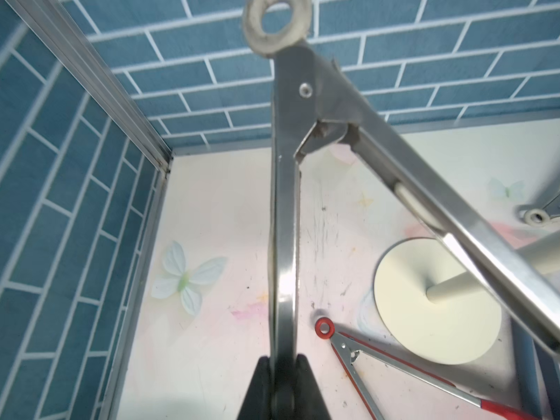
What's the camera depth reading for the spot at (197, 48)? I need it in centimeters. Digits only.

32.1

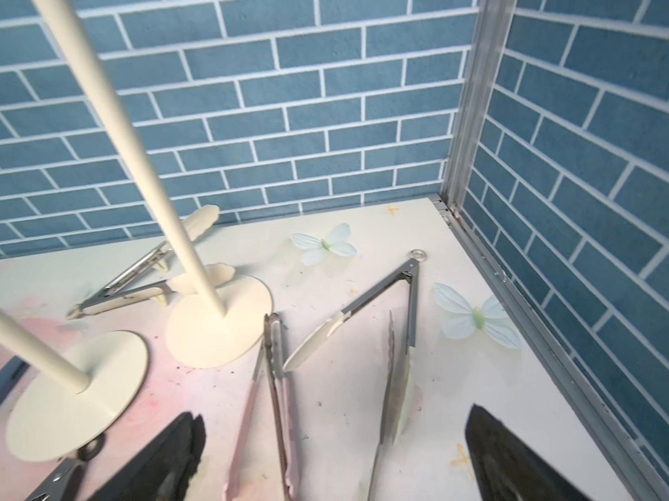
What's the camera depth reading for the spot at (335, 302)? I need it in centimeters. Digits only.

39.6

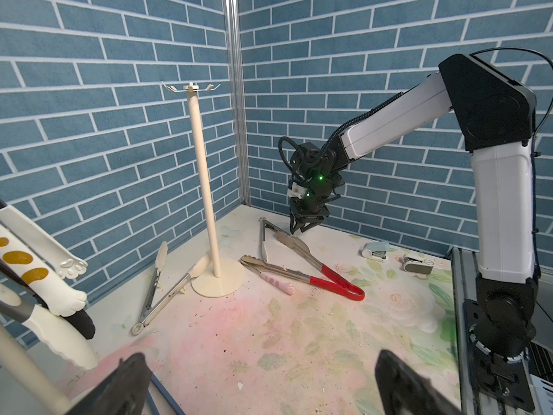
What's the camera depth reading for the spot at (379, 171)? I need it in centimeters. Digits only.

73.7

